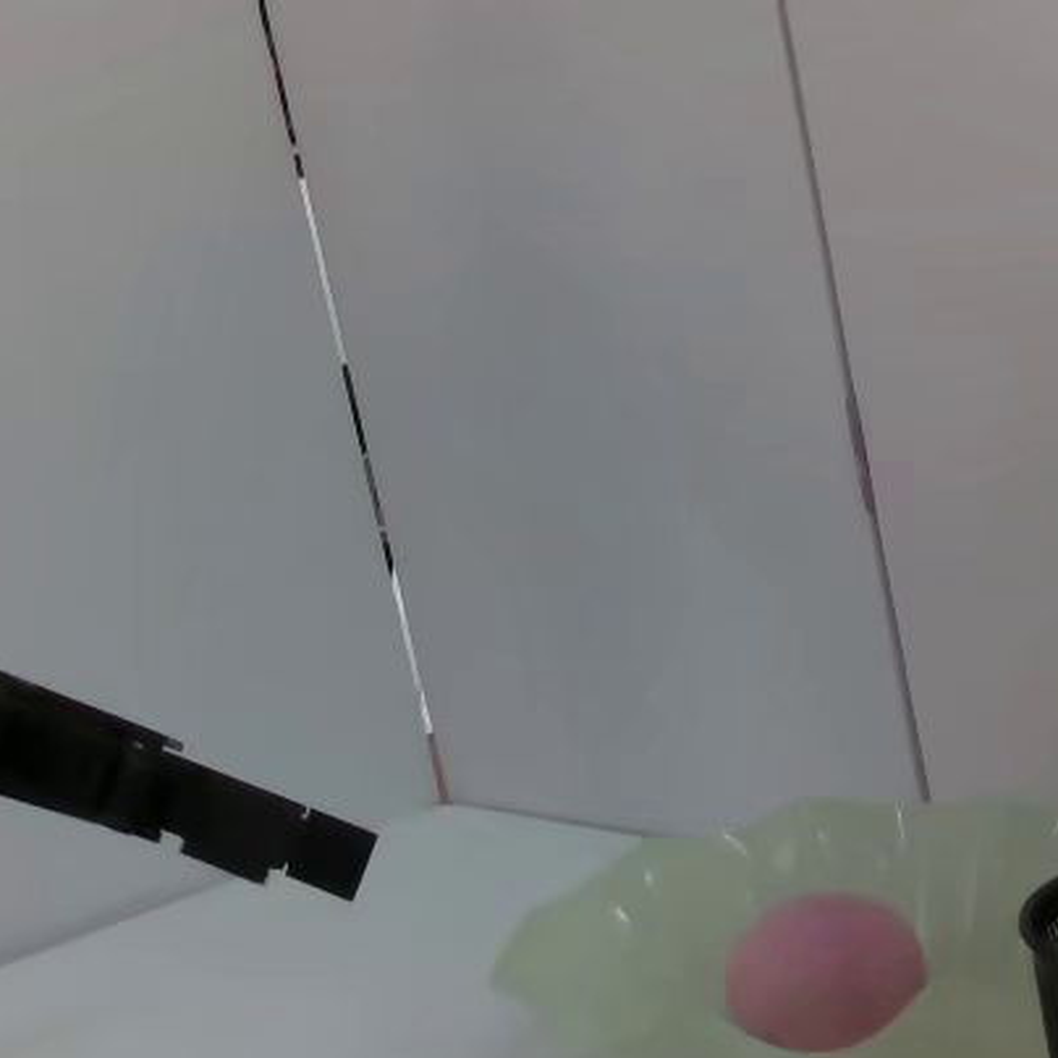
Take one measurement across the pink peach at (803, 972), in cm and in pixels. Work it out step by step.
Actual span ≈ 6.4 cm
Edges: (729, 972), (925, 972)
Apparent span = 925 - 729 = 196 px
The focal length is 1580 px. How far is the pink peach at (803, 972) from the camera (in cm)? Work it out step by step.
Depth = focal length · actual span / apparent span = 1580 · 6.4 / 196 = 51.6 cm
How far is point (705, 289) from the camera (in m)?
0.693
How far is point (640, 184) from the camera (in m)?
0.711
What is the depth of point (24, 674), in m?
0.883
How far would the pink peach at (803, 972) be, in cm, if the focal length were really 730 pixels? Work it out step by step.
Depth = focal length · actual span / apparent span = 730 · 6.4 / 196 = 23.8 cm
